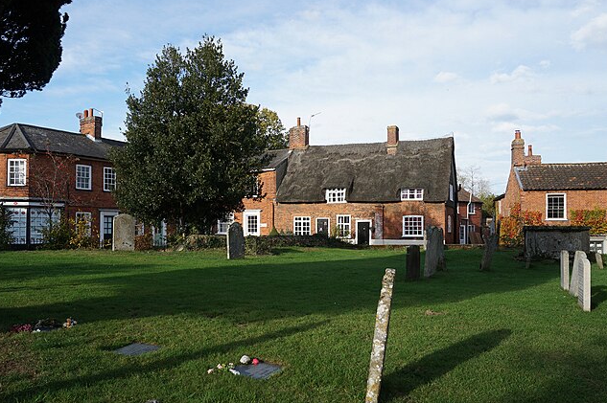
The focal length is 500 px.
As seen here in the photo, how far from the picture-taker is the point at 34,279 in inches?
514

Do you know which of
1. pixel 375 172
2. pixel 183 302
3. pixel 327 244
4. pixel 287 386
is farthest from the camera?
pixel 375 172

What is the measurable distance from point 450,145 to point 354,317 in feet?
122

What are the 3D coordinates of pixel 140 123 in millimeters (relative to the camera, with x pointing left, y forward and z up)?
(8815, 26681, 4243)

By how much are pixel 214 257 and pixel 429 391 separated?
1900cm

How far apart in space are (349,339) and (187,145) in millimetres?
20418

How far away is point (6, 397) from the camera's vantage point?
4484 millimetres

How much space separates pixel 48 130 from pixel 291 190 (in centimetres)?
1974

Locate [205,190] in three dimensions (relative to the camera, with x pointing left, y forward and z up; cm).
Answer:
(496, 2504, 58)

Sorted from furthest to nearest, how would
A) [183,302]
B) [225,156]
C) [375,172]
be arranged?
1. [375,172]
2. [225,156]
3. [183,302]

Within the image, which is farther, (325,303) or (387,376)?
(325,303)

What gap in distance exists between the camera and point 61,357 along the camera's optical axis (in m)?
5.75

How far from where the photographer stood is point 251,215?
147ft

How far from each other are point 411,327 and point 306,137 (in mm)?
41217

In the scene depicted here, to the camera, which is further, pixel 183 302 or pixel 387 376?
pixel 183 302

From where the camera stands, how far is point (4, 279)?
1315cm

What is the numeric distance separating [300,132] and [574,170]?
2321 centimetres

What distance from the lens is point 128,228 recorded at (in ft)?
87.3

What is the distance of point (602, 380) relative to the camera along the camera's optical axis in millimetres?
5508

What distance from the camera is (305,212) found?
42.7 metres

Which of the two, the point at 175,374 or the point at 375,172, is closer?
the point at 175,374

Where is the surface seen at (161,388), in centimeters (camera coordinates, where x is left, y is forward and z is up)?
(141, 485, -186)

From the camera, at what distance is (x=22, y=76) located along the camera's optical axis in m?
9.44
